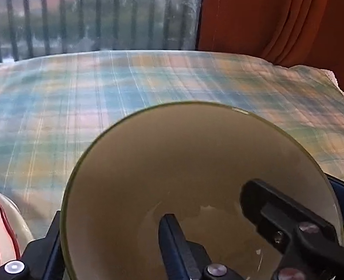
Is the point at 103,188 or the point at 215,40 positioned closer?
the point at 103,188

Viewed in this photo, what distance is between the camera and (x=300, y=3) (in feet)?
1.54

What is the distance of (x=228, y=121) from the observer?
0.478 feet

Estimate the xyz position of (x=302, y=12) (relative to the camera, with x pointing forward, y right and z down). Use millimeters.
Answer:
(489, 315, -284)

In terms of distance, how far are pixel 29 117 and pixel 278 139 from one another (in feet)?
0.93

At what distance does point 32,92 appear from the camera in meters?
0.34

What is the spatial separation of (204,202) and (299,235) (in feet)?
0.25

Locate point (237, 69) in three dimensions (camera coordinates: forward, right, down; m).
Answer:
(0.529, 0.143, -0.148)

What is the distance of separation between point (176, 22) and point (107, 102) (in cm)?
43.2

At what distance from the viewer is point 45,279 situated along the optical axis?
66 mm

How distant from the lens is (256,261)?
137mm

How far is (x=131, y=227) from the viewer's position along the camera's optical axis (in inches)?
5.07

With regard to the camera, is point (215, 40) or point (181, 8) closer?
point (215, 40)

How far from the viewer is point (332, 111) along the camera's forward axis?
482mm

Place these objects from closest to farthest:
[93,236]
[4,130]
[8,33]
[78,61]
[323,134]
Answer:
[93,236] < [4,130] < [323,134] < [78,61] < [8,33]

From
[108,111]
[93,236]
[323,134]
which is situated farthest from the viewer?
[323,134]

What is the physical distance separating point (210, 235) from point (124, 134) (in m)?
0.08

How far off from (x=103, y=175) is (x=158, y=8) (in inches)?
24.64

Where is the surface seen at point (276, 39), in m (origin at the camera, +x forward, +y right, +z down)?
(0.541, 0.252, -0.228)

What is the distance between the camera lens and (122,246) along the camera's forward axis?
11.9 cm

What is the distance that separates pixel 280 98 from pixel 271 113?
0.246 feet

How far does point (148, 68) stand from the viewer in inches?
18.14
